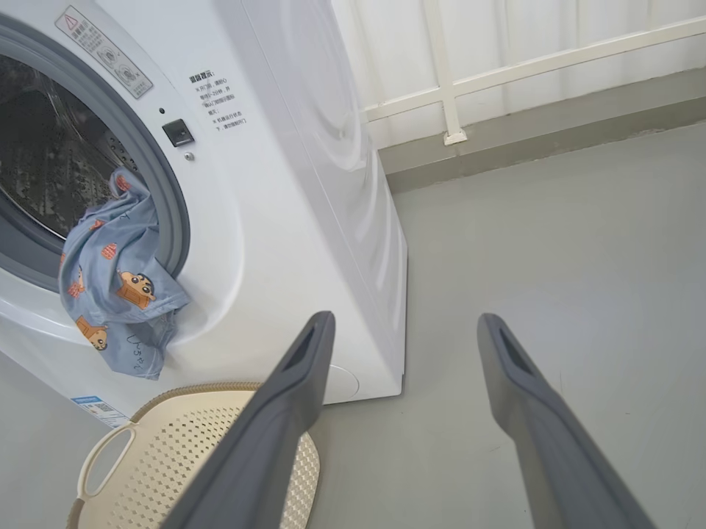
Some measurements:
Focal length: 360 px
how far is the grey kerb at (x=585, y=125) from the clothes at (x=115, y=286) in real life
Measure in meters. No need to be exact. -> Straight line: 0.99 m.
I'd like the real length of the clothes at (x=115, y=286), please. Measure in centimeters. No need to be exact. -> Roughly 23 cm at its longest.
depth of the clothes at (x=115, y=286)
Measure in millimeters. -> Its depth is about 404 mm.
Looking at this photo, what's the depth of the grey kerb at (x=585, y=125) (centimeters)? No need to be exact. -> It's about 88 cm away.
